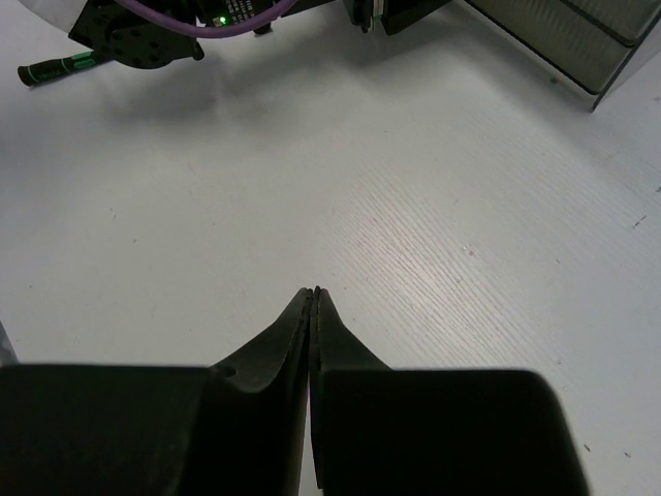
Work out how far point (446,90) is from the camera's viewpoint. Report lengths in centimeters. ~33.2 centimetres
farther from camera: point (335,102) or point (527,225)? Point (335,102)
Work out how far point (353,329) is from the camera's viewpoint. Report lengths in centimeters. ~29.1 centimetres
